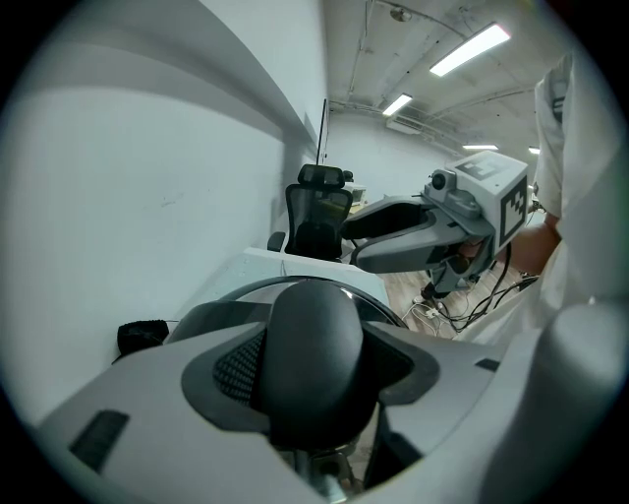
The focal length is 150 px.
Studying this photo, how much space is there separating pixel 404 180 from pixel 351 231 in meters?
5.614

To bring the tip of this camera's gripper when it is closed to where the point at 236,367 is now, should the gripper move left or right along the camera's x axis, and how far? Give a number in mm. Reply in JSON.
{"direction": "left", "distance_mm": 51}

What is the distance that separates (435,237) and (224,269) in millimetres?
634

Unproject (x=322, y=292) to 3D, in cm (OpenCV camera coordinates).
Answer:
(0.7, 3.3, 11.3)

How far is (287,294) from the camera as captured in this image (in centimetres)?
10.9

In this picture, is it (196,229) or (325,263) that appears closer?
(196,229)

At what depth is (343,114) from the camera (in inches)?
149.22

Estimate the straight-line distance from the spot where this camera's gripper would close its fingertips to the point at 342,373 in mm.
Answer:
43

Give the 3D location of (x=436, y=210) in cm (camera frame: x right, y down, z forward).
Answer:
(12.9, -4.2, 12.6)

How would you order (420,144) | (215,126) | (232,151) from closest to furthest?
(215,126), (232,151), (420,144)

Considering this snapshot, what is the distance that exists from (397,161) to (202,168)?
5565 mm

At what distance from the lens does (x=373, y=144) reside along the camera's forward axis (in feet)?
13.239

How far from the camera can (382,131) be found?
3839 millimetres

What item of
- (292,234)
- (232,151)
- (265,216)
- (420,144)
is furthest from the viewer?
(420,144)

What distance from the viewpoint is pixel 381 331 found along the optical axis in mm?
88

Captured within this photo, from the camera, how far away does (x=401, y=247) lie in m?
0.106

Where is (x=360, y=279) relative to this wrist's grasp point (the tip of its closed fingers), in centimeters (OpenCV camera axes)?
(18.0, 6.3, 46.5)

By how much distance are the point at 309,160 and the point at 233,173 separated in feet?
7.077

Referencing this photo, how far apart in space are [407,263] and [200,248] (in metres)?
0.594

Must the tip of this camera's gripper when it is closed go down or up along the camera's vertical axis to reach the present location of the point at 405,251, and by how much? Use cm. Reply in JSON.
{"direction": "up", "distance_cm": 5.2}

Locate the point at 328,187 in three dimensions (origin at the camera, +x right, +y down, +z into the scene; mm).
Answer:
(120, -484, 1095)

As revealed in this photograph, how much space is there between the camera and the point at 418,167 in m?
4.068

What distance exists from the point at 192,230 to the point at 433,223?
1.938ft

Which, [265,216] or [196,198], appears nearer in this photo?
[196,198]

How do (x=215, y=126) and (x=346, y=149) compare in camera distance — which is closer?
(x=215, y=126)

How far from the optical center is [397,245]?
4.26 inches

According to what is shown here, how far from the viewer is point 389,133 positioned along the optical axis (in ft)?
12.560
